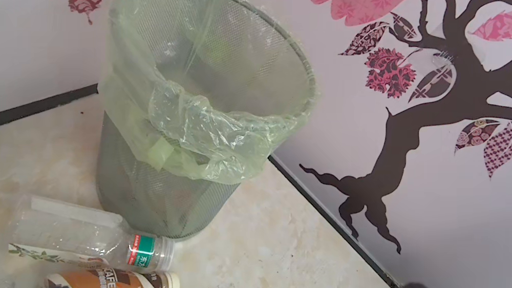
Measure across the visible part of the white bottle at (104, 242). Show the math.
Actual size ~ 20.1 cm
Endpoints: (12, 222), (172, 257)
Size in pixels = sqrt((172 - 12)**2 + (257 - 222)**2) = 164 px
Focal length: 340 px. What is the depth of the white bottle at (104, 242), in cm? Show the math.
Depth = focal length * actual size / size in pixels = 340 * 20.1 / 164 = 41.7 cm
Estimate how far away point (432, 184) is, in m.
0.611
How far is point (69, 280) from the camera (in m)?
0.384
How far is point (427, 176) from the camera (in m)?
0.612
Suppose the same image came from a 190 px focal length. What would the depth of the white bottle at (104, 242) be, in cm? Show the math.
Depth = focal length * actual size / size in pixels = 190 * 20.1 / 164 = 23.3 cm
